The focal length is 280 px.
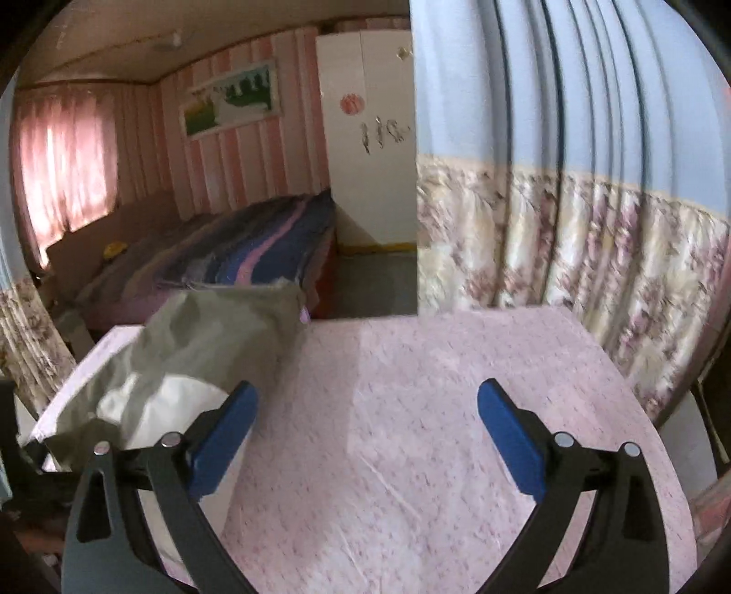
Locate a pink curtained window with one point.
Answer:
(64, 165)

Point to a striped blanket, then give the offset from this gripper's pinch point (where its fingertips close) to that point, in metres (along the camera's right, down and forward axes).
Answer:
[256, 247], offset (-0.604, -0.324, 1.311)

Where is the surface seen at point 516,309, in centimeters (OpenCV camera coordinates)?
(24.9, 1.5, 42.3)

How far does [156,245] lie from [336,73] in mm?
2143

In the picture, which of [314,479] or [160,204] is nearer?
[314,479]

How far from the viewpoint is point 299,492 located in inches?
8.25

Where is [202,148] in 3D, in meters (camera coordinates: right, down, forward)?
(-1.931, -1.780, 2.533)

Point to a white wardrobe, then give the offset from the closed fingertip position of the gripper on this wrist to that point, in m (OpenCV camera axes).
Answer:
(366,137), offset (-0.006, -1.400, 1.959)

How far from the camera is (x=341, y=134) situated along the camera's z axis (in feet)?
6.828

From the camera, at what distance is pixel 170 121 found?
2290mm

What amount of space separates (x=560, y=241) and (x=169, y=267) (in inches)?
71.09

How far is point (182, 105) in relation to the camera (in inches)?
87.00

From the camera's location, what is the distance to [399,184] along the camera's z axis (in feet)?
7.501

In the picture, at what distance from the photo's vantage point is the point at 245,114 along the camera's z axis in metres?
2.378

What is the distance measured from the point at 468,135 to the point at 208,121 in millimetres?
3383

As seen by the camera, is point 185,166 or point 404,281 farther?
point 185,166

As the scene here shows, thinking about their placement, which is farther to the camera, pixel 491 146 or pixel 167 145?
pixel 167 145

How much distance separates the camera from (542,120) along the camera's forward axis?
284 millimetres

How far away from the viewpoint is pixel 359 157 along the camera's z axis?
217.9 cm

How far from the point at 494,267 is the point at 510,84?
29.0 centimetres
